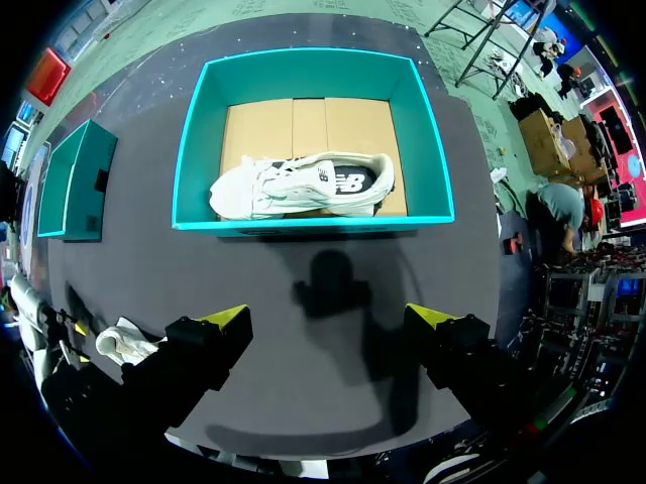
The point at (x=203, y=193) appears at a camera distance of 300 mm.
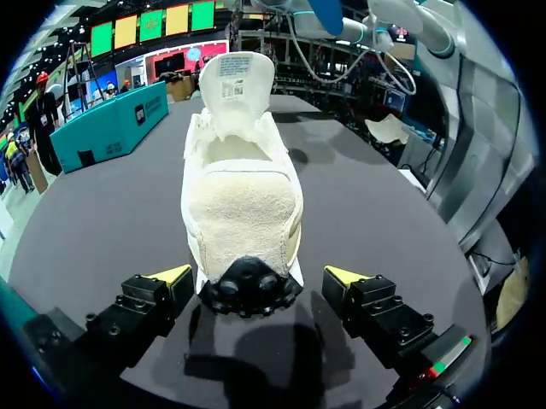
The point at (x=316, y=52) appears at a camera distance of 1801 mm.
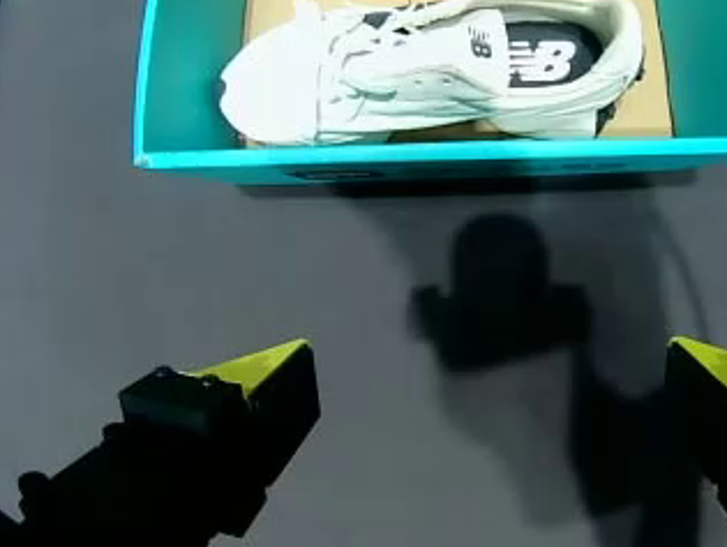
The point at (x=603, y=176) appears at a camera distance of 336 mm.
